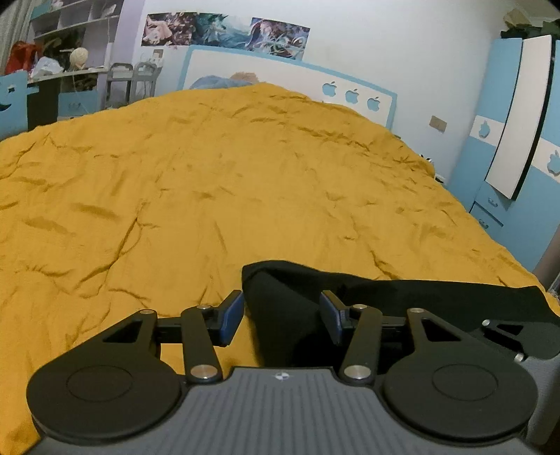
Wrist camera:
[request] Between the mustard-yellow bed cover at (210, 175) and the white headboard at (354, 95), what's the distance? Reply in plain English.
[reply] ~1.66 m
[request] distance camera the spot at pixel (414, 232)
Reply in plain English.
[reply] 0.49 m.
[request] Checking: how far is the mustard-yellow bed cover at (210, 175) from my camera right now? Reply in plain English.
[reply] Approximately 0.49 m.
[request] Depth of the white headboard at (354, 95) from the viewer? Reply in plain English.
[reply] It's 1.71 m away.
[request] Where along the depth axis is the spot at pixel (438, 36), counting from the camera? Reply in plain English.
[reply] I'd estimate 1.41 m.
